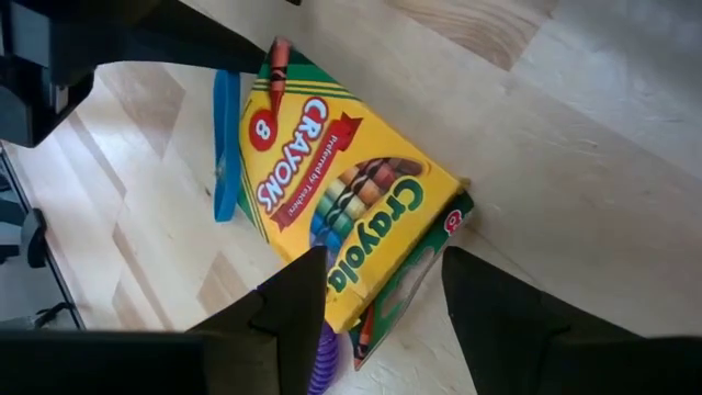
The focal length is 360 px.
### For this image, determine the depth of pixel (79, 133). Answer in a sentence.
Its depth is about 11.5 inches.

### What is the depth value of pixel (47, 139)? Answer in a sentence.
It's 13.2 inches away.

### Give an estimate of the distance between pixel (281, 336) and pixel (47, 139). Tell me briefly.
About 15.6 inches, straight-line.

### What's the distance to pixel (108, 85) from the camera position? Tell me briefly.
Around 10.1 inches.

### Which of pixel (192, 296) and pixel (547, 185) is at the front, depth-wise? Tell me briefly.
pixel (547, 185)

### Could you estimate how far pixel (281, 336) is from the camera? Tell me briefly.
Roughly 2.4 inches from the viewpoint.

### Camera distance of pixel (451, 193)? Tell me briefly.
Roughly 4.3 inches from the viewpoint.

